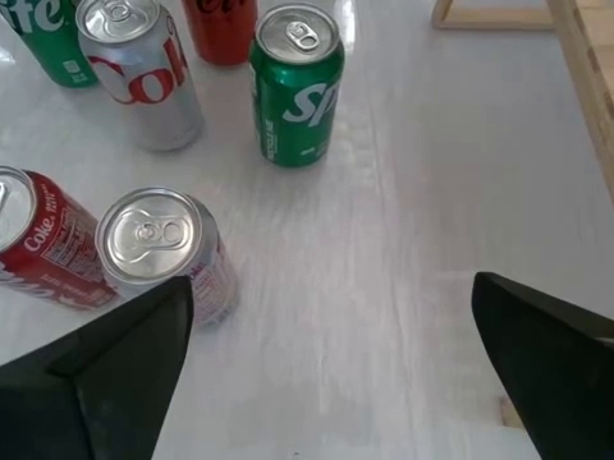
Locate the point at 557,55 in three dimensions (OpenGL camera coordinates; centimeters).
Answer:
(26.2, 18.3, -43.4)

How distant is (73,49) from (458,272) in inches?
14.67

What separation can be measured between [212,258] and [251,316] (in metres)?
0.107

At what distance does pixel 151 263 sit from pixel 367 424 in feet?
0.617

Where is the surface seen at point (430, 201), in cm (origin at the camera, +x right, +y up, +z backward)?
(10.6, 2.5, -35.9)

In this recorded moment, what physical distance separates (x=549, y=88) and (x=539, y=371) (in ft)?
1.382

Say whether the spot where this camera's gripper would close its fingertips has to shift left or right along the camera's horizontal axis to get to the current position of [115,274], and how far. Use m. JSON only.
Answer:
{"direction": "left", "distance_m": 0.101}

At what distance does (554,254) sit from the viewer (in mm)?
344

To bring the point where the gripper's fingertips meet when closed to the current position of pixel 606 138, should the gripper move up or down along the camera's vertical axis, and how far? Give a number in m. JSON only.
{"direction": "up", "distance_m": 0.061}

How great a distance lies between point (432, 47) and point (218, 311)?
34.6cm

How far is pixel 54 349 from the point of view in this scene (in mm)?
66

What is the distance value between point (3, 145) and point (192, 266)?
28.8 cm

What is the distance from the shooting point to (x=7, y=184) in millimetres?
214

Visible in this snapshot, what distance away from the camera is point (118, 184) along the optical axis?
355mm

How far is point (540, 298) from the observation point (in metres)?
0.089

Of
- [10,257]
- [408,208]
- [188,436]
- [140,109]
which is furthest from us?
[408,208]

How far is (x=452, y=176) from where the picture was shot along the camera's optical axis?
36.9 centimetres

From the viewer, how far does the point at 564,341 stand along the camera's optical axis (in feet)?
0.248

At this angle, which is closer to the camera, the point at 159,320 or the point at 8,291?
the point at 159,320

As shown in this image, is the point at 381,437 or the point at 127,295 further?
the point at 381,437

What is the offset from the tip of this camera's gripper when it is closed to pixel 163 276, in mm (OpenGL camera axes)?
(-78, -5, -91)

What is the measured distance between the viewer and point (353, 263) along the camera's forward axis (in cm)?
33.4

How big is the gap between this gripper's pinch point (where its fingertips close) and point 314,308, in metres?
0.213

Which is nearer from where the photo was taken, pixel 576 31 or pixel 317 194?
pixel 576 31

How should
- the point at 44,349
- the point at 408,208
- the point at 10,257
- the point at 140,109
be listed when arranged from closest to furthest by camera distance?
the point at 44,349
the point at 10,257
the point at 140,109
the point at 408,208

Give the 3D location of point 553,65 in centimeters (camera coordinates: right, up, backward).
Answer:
(25.4, 17.0, -42.8)

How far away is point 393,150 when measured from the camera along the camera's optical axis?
14.90 inches
